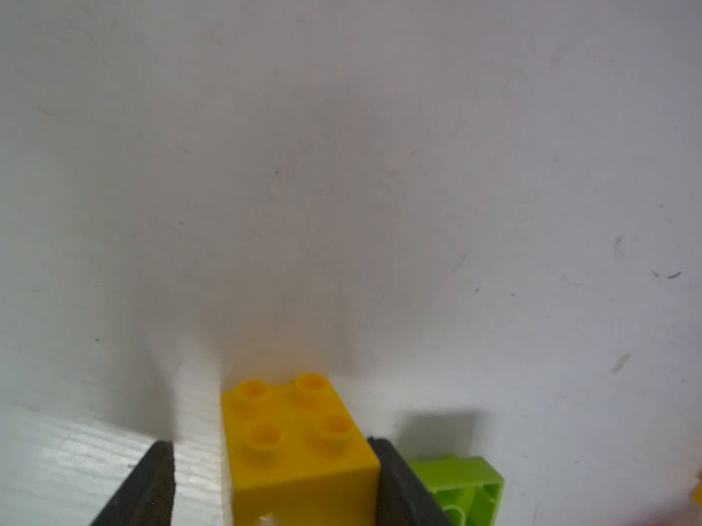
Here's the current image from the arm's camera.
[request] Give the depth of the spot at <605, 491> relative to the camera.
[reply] about 6.8 inches
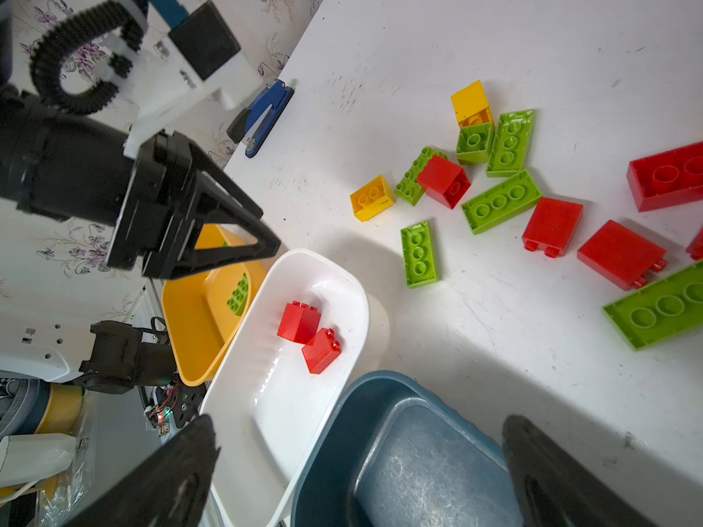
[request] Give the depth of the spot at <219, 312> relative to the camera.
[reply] about 20.0 inches
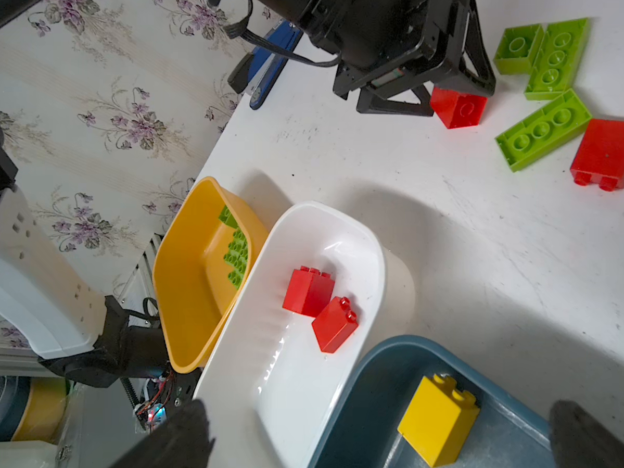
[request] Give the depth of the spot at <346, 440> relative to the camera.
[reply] about 9.7 inches
